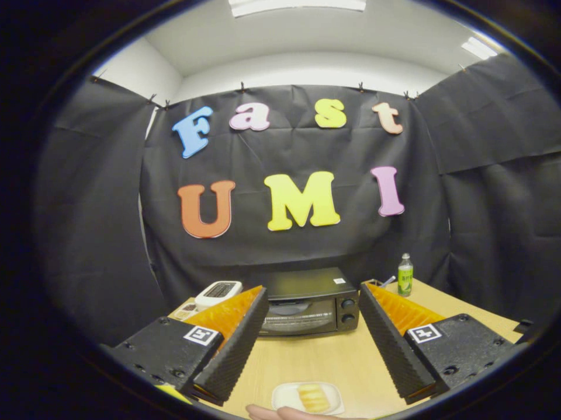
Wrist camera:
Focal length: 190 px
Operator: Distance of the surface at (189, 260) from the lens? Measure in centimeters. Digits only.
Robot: 87.2
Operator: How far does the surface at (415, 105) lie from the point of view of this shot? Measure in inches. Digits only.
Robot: 40.1
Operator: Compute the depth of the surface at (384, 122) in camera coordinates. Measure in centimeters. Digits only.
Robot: 101.5
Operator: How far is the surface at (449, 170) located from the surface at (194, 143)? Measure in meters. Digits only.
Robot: 1.585
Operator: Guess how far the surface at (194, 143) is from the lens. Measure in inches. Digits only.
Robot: 40.2
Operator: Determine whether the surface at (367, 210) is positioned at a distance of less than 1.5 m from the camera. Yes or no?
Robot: yes
